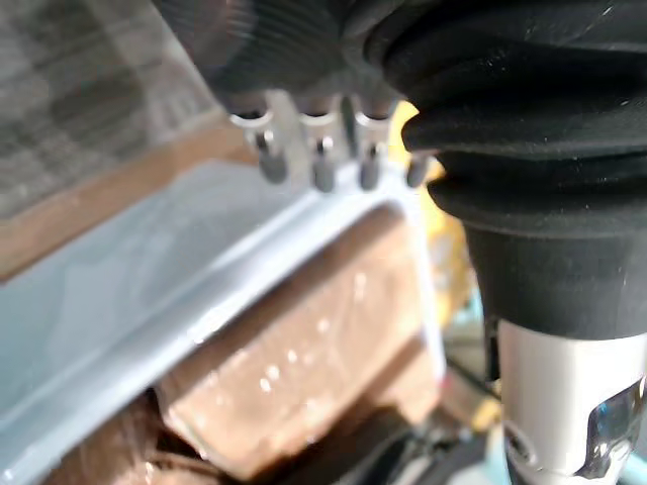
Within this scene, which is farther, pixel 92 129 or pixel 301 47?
pixel 92 129

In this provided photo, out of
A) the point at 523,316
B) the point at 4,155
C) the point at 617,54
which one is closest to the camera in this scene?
the point at 617,54

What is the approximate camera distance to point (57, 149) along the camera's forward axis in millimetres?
449

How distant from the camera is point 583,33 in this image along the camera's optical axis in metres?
0.040

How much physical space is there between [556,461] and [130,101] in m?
0.620

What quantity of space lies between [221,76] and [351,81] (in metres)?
0.035

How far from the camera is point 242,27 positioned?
0.070 meters

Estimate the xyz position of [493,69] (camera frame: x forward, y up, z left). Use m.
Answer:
(0.049, 0.029, -0.026)

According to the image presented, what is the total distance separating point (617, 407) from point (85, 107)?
62.4 centimetres

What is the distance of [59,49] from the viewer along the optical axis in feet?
1.348

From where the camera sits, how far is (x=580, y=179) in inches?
1.99

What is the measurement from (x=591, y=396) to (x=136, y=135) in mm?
617

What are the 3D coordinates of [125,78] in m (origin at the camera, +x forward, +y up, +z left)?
(0.467, 0.263, 0.314)

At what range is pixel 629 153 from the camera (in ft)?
0.153

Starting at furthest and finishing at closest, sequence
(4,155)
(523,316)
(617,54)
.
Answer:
(4,155) → (523,316) → (617,54)

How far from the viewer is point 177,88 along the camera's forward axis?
51.3 centimetres

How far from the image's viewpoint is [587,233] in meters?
0.050

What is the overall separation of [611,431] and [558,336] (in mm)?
27

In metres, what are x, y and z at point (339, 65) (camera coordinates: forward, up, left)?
(0.079, 0.048, -0.002)

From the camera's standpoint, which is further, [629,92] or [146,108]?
[146,108]

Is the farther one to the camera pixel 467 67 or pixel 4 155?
pixel 4 155

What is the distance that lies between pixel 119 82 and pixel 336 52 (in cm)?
54.6

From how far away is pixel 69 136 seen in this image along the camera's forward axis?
0.452 m
